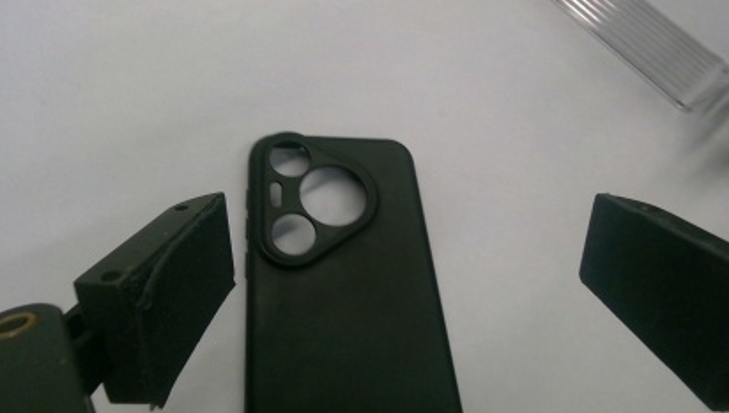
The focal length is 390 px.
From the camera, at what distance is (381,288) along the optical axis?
0.505ft

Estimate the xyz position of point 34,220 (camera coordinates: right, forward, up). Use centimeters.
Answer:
(-12.7, 14.8, -0.5)

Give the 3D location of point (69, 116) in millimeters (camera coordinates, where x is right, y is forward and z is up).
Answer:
(-131, 170, 40)

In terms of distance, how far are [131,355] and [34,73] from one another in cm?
18.2

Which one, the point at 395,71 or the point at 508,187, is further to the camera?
the point at 395,71

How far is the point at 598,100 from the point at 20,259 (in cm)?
32.0

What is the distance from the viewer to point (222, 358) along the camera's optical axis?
141 mm

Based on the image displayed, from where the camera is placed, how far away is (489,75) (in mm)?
243

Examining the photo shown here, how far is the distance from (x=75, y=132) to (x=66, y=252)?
0.06 m

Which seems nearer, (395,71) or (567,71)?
(395,71)

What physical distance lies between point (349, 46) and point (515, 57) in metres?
0.12

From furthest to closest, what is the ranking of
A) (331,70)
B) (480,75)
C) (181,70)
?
(480,75), (331,70), (181,70)

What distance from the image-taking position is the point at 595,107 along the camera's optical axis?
0.828 feet

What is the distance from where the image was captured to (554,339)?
172mm

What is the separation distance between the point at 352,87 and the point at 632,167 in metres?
0.18

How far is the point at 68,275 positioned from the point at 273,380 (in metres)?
0.09

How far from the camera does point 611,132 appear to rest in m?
0.24

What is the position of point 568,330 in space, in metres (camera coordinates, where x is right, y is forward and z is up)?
(0.094, 0.176, -0.057)

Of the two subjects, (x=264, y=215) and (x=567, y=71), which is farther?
(x=567, y=71)

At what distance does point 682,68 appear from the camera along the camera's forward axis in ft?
0.96

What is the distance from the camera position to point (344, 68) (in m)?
0.22

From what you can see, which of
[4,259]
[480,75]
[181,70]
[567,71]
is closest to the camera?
[4,259]

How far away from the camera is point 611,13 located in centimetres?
30.7
